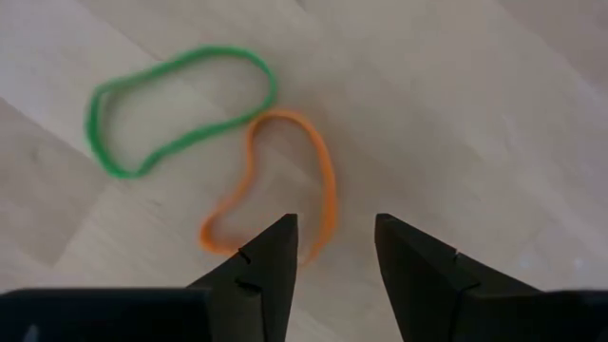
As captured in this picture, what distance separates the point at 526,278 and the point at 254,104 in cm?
13.8

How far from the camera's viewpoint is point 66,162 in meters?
0.120

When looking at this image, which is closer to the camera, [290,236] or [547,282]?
[290,236]

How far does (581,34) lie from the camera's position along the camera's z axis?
0.114 meters

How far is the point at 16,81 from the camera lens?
0.114 meters

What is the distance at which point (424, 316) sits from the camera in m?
0.071

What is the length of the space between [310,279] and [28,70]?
0.136 metres

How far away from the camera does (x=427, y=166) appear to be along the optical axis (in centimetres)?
12.3

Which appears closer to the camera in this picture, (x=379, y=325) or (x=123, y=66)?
(x=123, y=66)

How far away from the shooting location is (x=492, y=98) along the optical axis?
0.118m

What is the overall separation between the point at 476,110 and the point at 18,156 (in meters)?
0.180

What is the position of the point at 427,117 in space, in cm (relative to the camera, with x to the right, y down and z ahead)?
(4.7, -2.2, 11.9)

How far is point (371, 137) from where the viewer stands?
12.0 cm

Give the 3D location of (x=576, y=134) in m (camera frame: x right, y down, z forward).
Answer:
(0.108, -0.016, 0.122)

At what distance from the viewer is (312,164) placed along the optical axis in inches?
4.81

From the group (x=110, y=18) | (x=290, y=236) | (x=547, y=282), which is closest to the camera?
(x=290, y=236)

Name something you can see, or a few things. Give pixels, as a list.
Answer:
- green rubber band (176, 104)

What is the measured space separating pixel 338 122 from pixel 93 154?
0.317 ft
